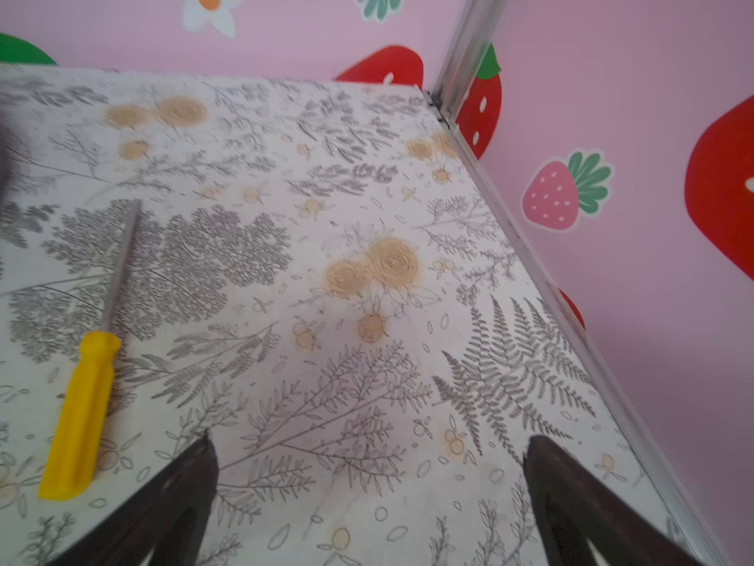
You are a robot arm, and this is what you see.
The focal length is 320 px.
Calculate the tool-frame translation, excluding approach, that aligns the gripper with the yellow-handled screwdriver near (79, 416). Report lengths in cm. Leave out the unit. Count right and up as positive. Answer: (-14.0, -3.3)
